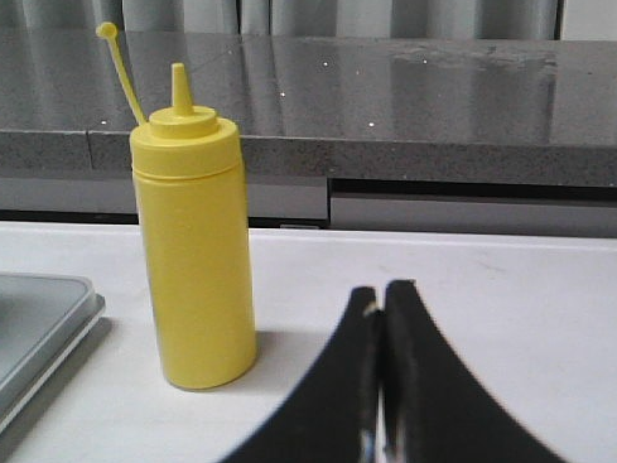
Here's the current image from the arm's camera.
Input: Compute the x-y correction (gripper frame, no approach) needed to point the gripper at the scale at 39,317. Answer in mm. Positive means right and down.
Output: [-225, 165]
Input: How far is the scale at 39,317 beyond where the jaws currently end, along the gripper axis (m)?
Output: 0.243
